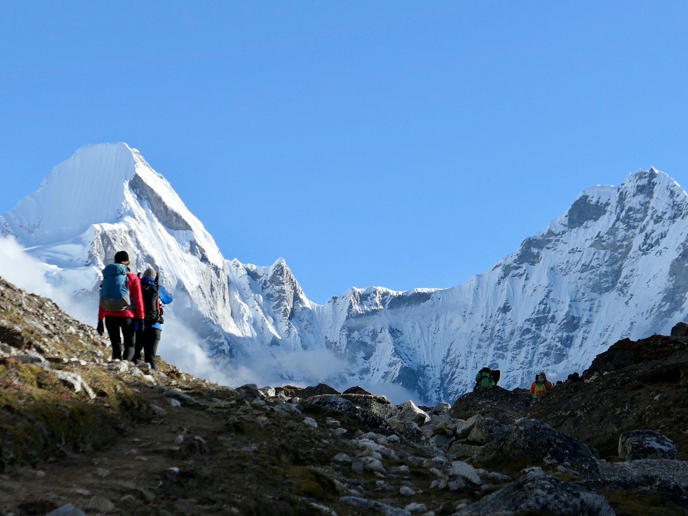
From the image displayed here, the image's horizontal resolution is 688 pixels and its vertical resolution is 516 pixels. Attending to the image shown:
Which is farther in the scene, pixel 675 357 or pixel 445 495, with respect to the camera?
pixel 675 357

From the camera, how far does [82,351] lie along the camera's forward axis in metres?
18.5

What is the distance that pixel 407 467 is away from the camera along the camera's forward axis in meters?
14.4

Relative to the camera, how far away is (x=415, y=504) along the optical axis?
1156 cm

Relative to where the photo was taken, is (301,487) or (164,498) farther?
(301,487)

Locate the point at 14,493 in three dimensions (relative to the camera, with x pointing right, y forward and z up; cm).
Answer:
(-308, 821, -220)

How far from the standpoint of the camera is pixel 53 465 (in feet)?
32.0

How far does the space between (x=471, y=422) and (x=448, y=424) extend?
813mm

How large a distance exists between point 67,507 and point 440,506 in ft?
18.0

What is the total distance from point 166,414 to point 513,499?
6192 millimetres

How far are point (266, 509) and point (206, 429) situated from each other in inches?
175

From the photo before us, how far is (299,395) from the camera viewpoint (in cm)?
3319

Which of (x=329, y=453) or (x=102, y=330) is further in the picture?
(x=102, y=330)

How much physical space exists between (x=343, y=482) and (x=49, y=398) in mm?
4463

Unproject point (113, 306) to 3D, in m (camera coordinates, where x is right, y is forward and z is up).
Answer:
(-4.75, 17.99, -1.00)

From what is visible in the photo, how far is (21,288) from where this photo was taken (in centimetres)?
2348

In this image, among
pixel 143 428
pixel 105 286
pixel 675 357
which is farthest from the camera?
pixel 675 357

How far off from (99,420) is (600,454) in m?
14.6

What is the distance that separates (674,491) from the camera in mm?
12763

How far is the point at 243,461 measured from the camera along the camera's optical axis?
1197 cm

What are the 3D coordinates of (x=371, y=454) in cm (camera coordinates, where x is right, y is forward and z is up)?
(48, 1524, -346)

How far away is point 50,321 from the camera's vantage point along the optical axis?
20.6m

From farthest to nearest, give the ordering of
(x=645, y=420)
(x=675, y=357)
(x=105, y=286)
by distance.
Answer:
(x=675, y=357), (x=645, y=420), (x=105, y=286)
